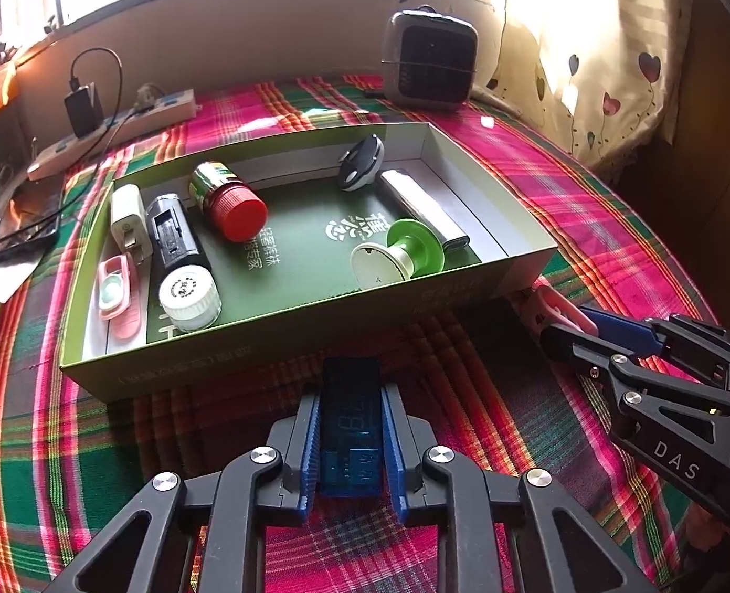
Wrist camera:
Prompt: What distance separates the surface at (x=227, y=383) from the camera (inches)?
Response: 5 in or so.

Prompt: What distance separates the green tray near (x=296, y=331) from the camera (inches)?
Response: 5 in or so.

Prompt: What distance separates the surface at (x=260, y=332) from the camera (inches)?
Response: 4 in or so.

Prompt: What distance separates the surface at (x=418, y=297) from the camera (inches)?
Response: 5 in or so.

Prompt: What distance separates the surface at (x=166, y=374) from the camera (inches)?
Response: 4 in or so.

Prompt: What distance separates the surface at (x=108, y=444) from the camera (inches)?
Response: 4 in or so.

